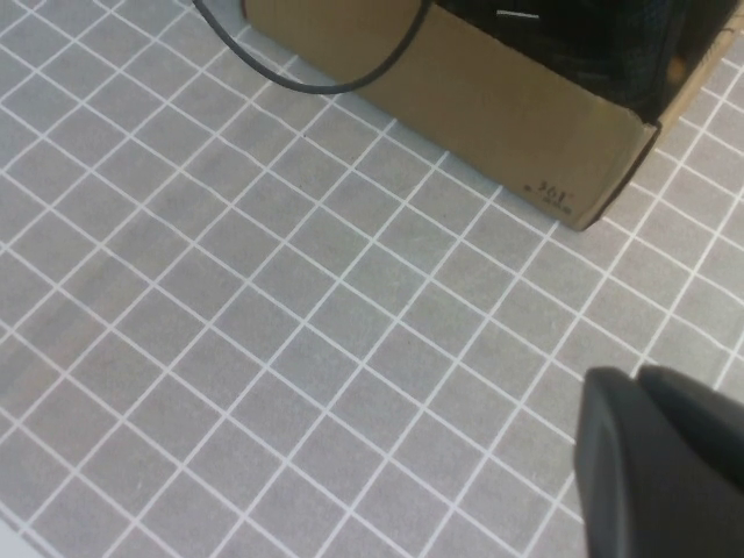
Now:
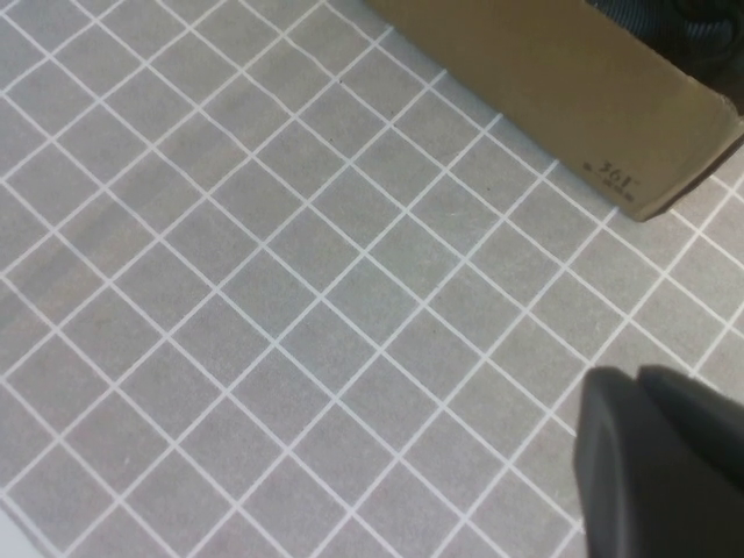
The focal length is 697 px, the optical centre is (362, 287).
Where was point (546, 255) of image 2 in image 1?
[501, 267]
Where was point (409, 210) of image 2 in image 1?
[376, 240]
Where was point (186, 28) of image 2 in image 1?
[164, 103]
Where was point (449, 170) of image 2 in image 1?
[407, 202]
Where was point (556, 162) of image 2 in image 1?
[500, 187]
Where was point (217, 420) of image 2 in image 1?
[220, 440]
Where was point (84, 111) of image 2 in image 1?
[77, 180]
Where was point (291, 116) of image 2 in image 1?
[263, 169]
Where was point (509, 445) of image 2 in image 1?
[487, 437]
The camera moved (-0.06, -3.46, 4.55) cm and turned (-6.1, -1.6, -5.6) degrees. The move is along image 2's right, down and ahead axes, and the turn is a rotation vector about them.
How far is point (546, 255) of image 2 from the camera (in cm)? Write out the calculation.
Same point in image 1: (501, 267)
Lens distortion: small
Corrected for the turn = (501, 267) rotated by (6.1, 1.6, 5.6) degrees = (527, 207)
Parallax in y = 207 − 255 = -48 px
Pixels from centre = 207 − 287 = -80 px
Depth = (focal length × move down − pixels from centre × move ahead) ÷ parallax = (697 × (-3.46) − (-80) × 4.55) ÷ (-48) = (-2411.62 − (-364)) ÷ (-48) = -2047.62 ÷ (-48) = 42.7 cm
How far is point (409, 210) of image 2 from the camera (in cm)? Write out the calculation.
Same point in image 1: (376, 240)
Lens distortion: small
Corrected for the turn = (376, 240) rotated by (6.1, 1.6, 5.6) degrees = (404, 167)
Parallax in y = 167 − 210 = -43 px
Pixels from centre = 167 − 287 = -120 px
Depth = (focal length × move down − pixels from centre × move ahead) ÷ parallax = (697 × (-3.46) − (-120) × 4.55) ÷ (-43) = (-2411.62 − (-546)) ÷ (-43) = -1865.62 ÷ (-43) = 43.4 cm
